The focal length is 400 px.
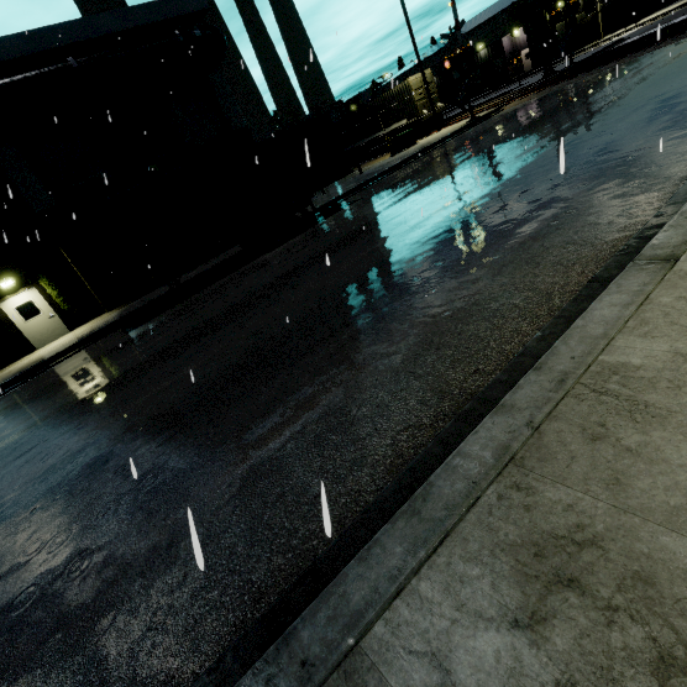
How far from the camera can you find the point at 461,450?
2549mm

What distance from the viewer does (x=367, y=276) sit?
7452mm

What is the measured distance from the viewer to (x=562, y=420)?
247cm

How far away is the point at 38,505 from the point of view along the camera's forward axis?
490 centimetres

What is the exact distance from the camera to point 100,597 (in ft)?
10.2

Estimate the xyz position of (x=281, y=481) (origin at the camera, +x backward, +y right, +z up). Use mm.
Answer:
(-3445, -551, -1203)

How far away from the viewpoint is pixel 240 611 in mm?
2525

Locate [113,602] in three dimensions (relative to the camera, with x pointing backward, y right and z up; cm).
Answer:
(-302, -180, -201)

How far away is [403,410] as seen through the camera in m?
3.60

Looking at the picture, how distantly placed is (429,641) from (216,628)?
149cm

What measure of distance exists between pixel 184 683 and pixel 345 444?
75.0 inches

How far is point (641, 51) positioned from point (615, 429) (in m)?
25.8

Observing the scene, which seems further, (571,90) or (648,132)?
(571,90)

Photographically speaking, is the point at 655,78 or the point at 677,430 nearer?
the point at 677,430

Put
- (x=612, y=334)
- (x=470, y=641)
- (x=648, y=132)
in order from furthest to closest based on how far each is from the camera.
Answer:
(x=648, y=132) > (x=612, y=334) > (x=470, y=641)

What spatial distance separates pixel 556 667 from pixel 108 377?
978cm

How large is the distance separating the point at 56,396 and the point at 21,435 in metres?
1.85

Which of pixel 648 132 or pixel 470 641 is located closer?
pixel 470 641

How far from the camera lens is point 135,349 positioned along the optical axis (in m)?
10.4

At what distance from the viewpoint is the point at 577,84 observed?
1993 centimetres

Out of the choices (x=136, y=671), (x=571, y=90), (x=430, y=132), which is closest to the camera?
(x=136, y=671)

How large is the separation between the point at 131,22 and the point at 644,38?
2685 centimetres

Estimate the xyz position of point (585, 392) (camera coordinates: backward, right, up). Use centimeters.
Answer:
(-259, 154, -31)
